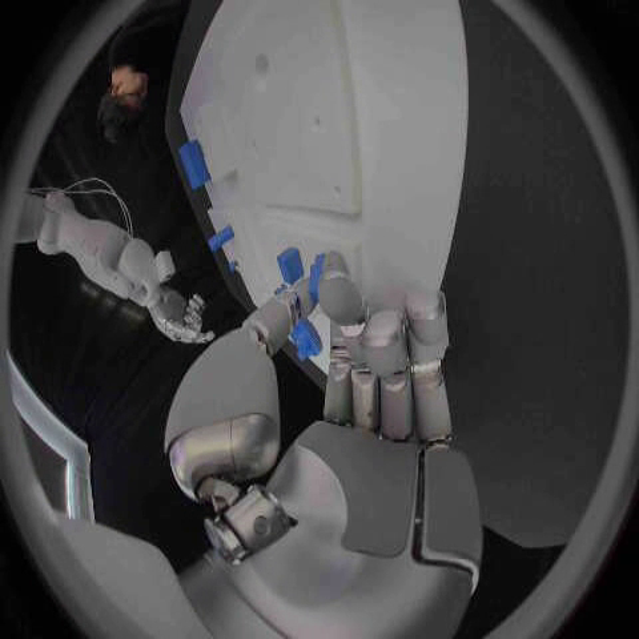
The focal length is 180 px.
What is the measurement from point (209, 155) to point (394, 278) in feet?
0.77

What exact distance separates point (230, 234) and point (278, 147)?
0.16 metres

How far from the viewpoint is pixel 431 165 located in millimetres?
60

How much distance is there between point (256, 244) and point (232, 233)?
1.82 inches

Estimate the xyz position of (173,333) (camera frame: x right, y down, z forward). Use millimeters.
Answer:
(-365, 26, 365)

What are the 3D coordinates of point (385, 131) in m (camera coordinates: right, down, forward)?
(0.030, -0.070, 0.064)

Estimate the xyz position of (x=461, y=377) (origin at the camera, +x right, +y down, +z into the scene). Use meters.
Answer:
(0.105, 0.034, 0.109)

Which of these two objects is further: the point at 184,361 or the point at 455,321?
the point at 184,361

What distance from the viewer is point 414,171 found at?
6.6 centimetres

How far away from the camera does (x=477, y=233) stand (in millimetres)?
62

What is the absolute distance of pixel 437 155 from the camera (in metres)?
0.06

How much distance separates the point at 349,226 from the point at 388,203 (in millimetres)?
31

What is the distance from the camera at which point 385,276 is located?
0.367ft

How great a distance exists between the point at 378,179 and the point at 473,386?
0.13 metres

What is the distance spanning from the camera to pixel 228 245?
27.6 centimetres

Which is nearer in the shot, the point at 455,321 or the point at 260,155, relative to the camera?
the point at 455,321

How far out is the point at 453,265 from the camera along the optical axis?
0.08 m

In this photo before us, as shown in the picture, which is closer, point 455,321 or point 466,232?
point 466,232

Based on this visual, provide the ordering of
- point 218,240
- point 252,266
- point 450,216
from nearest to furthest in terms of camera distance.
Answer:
point 450,216, point 218,240, point 252,266

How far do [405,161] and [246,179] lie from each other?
6.15 inches

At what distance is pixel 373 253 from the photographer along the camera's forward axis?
109 mm

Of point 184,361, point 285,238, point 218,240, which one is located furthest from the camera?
point 184,361

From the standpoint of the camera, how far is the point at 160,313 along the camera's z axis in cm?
36.0
